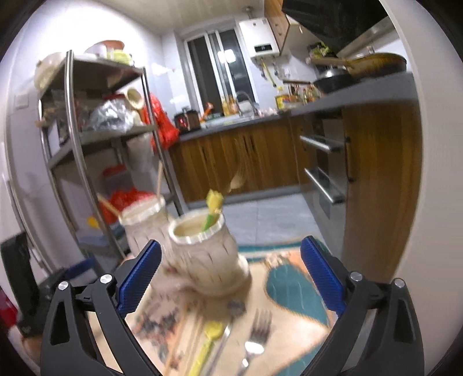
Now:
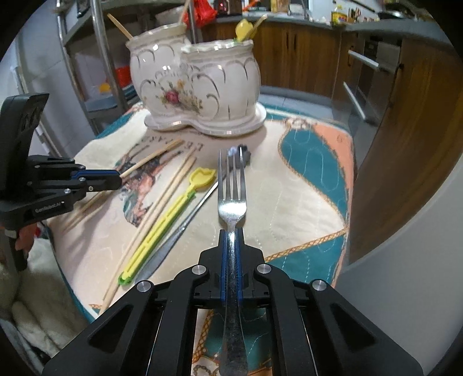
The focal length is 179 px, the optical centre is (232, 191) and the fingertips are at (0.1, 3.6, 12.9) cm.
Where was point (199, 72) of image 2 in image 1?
[190, 256]
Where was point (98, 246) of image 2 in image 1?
out of view
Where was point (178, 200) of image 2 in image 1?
[202, 348]
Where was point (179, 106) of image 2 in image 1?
[178, 275]
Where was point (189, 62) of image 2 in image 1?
[180, 248]
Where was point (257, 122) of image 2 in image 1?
[243, 278]
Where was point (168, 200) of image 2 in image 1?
[195, 350]
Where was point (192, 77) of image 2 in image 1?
[185, 259]
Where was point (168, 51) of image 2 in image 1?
[159, 235]
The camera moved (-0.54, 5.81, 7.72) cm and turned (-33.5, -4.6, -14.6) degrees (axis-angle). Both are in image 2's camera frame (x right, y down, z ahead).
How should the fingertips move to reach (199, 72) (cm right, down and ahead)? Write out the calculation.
In image 1: (190, 256)
Lens distortion: too large to triangulate
Depth by eye ≈ 14.4 cm
Right of the camera ≈ -3.2 cm
Down from the camera ≈ -11.6 cm
From the fingertips = (right, down, depth) - fingertips = (-3.2, -11.6, 14.4) - (0.1, 3.6, 12.9) = (-3.3, -15.2, 1.5) cm
Between the fingers? no
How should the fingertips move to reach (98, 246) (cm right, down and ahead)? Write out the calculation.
In image 1: out of view, so can't triangulate
Depth by eye ≈ 13.3 cm
Right of the camera ≈ -13.1 cm
Down from the camera ≈ 5.5 cm
From the fingertips = (right, down, depth) - fingertips = (-13.1, 5.5, 13.3) - (0.1, 3.6, 12.9) = (-13.2, 1.9, 0.4) cm
Between the fingers? no
